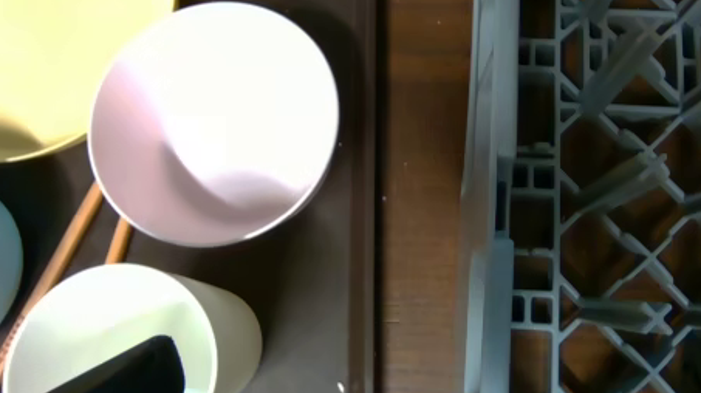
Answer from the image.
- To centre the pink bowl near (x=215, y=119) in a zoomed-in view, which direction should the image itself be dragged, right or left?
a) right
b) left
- a) right
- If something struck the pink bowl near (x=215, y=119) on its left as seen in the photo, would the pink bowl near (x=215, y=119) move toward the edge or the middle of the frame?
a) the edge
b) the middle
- b) the middle
